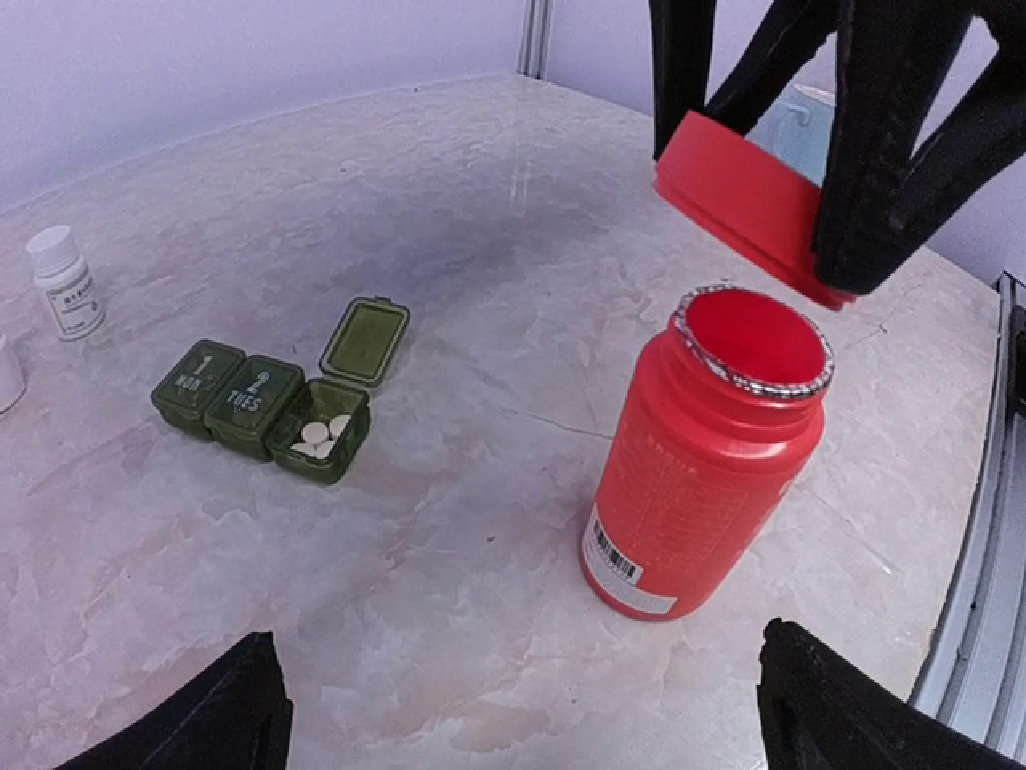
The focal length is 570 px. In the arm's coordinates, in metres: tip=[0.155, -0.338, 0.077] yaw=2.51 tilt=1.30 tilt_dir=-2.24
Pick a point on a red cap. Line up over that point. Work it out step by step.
Red cap: at (757, 204)
Where the gripper would land: (496, 747)
Error right in the picture: about 0.034 m
Error up in the picture: about 0.048 m
Picture right, in the arm's axes = (cos(yaw), sin(yaw)) = (cos(2.51), sin(2.51)) = (-0.807, 0.590)
Picture up, in the arm's axes = (-sin(yaw), cos(yaw)) = (-0.590, -0.807)
Move = error right * picture right + error up * picture up = 0.034 * (-0.807, 0.590) + 0.048 * (-0.590, -0.807) = (-0.056, -0.019) m
Goal = tip + move = (0.155, -0.338) + (-0.056, -0.019) = (0.099, -0.357) m
Distance to move = sqrt((-0.056)^2 + (-0.019)^2) = 0.059 m
Lined up before the move (within 0.02 m)? 0.059 >= 0.02, so no
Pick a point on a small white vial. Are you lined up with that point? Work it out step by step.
Small white vial: at (66, 284)
Where the gripper would land: (496, 747)
Error right in the picture: about -0.235 m
Error up in the picture: about 0.176 m
Picture right, in the arm's axes = (cos(yaw), sin(yaw)) = (cos(2.51), sin(2.51)) = (-0.807, 0.590)
Picture up, in the arm's axes = (-sin(yaw), cos(yaw)) = (-0.590, -0.807)
Move = error right * picture right + error up * picture up = -0.235 * (-0.807, 0.590) + 0.176 * (-0.590, -0.807) = (0.086, -0.281) m
Goal = tip + move = (0.155, -0.338) + (0.086, -0.281) = (0.241, -0.619) m
Distance to move = sqrt(0.086^2 + (-0.281)^2) = 0.294 m
Lined up (within 0.02 m)? 0.294 >= 0.02, so no
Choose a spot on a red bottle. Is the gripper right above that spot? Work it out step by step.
Red bottle: at (722, 421)
Where the gripper would land: (496, 747)
Error right in the picture: about 0.042 m
Error up in the picture: about 0.046 m
Picture right, in the arm's axes = (cos(yaw), sin(yaw)) = (cos(2.51), sin(2.51)) = (-0.807, 0.590)
Picture up, in the arm's axes = (-sin(yaw), cos(yaw)) = (-0.590, -0.807)
Move = error right * picture right + error up * picture up = 0.042 * (-0.807, 0.590) + 0.046 * (-0.590, -0.807) = (-0.061, -0.012) m
Goal = tip + move = (0.155, -0.338) + (-0.061, -0.012) = (0.094, -0.350) m
Distance to move = sqrt((-0.061)^2 + (-0.012)^2) = 0.062 m
Lined up (within 0.02 m)? 0.062 >= 0.02, so no
